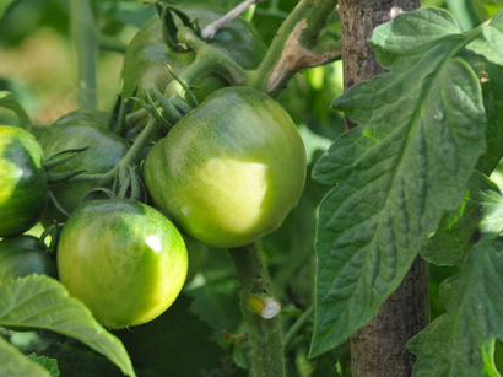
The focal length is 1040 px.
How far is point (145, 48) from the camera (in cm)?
50.0
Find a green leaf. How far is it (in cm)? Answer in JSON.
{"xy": [394, 168], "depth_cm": 38.2}
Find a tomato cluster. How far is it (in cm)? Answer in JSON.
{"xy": [106, 172], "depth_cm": 44.9}
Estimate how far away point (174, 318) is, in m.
0.54
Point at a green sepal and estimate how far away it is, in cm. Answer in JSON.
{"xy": [61, 157], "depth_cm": 45.6}
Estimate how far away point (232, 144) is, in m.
0.41
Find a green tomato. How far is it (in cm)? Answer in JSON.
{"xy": [228, 168], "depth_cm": 40.7}
